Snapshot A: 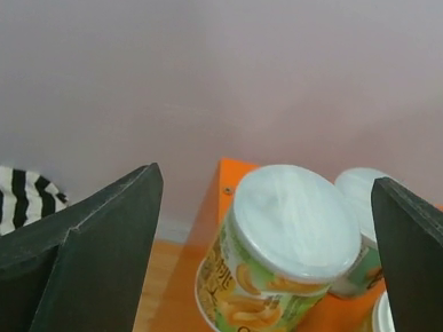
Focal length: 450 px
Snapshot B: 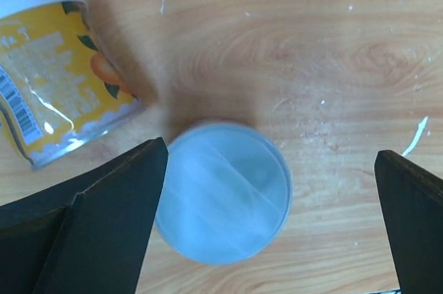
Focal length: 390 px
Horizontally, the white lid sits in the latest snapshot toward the left.
